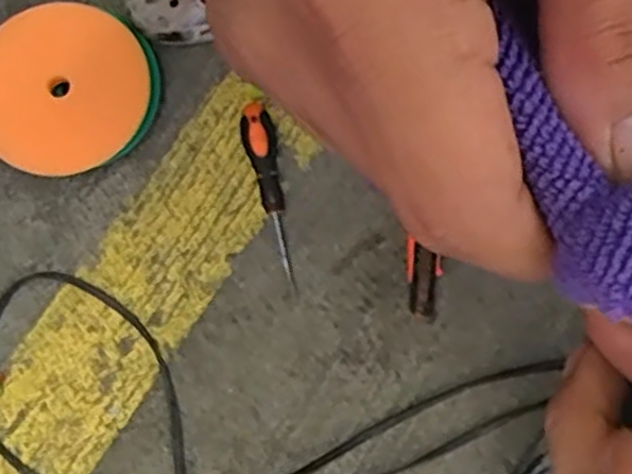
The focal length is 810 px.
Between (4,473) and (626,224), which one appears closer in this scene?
(626,224)

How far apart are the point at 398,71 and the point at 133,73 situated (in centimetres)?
55.9

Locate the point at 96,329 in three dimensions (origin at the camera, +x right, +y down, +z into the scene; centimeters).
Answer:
(-17.8, 7.5, 65.2)

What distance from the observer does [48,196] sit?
25.98 inches

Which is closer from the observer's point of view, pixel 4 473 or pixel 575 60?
pixel 575 60

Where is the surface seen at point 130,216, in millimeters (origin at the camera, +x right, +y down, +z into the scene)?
(-156, -17, 670)

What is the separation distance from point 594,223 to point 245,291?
545 mm

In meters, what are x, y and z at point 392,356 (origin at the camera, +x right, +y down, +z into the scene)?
(0.062, 0.097, 0.669)

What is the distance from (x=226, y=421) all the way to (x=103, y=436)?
9.8 cm

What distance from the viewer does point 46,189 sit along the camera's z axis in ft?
2.17

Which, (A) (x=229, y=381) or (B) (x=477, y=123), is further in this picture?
(A) (x=229, y=381)

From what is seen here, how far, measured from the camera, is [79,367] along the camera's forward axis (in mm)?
648

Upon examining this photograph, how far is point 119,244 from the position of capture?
0.67 meters

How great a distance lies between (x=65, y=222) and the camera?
0.66 metres

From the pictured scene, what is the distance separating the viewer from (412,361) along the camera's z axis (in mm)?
670

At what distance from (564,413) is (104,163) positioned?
1.707 feet

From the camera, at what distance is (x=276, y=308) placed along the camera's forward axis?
671 millimetres

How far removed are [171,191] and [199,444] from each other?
20.6 cm

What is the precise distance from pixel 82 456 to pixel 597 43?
59.1cm

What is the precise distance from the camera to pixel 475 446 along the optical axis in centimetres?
66.7

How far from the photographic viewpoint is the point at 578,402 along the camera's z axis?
185 millimetres
